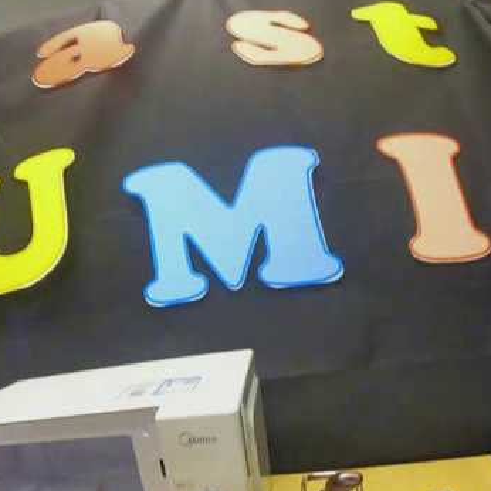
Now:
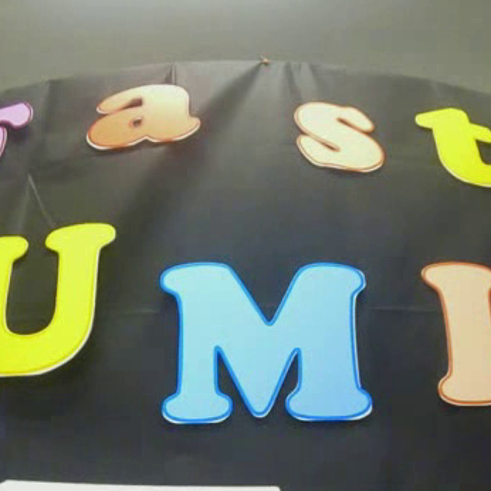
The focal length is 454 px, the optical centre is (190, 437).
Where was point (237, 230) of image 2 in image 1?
[187, 132]
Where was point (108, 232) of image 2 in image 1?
[67, 154]
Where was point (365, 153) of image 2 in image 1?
[303, 48]
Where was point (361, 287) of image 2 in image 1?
[315, 163]
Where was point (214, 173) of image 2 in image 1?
[157, 88]
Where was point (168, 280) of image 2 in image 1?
[130, 184]
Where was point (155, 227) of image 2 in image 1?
[110, 143]
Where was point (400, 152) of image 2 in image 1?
[340, 43]
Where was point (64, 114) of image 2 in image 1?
[8, 65]
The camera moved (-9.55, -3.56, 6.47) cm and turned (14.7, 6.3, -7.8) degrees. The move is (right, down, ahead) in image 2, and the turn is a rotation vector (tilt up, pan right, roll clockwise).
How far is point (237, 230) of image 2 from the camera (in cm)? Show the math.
Same point in image 1: (187, 132)
Lens distortion: too large to triangulate
Depth by eye ≈ 71.3 cm
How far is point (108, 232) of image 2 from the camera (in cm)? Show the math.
Same point in image 1: (67, 154)
Lens distortion: too large to triangulate
Depth by eye ≈ 72.9 cm
